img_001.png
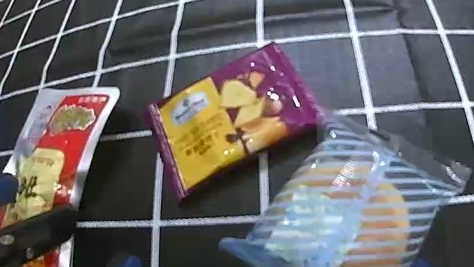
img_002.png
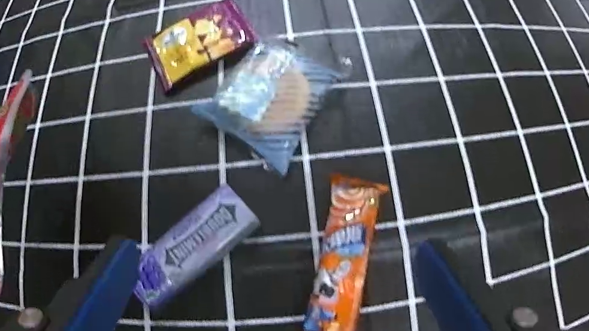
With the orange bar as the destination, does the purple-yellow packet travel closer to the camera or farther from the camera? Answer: closer
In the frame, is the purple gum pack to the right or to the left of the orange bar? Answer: left
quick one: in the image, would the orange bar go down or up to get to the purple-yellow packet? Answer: up
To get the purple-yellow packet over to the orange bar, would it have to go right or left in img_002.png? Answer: right
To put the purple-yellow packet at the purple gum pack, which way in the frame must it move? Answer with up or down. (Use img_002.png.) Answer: down
